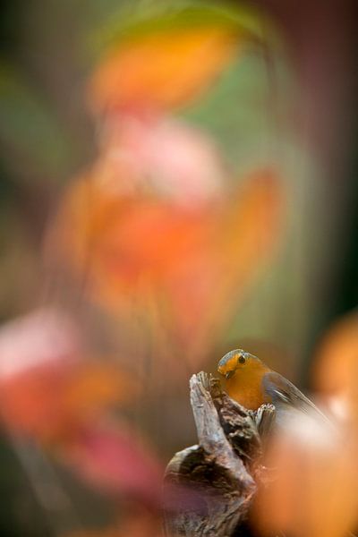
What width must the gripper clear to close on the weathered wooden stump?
Approx. 0.09 m

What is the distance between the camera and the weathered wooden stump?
Approx. 1.23 m

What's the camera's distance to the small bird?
Approx. 1.30 m

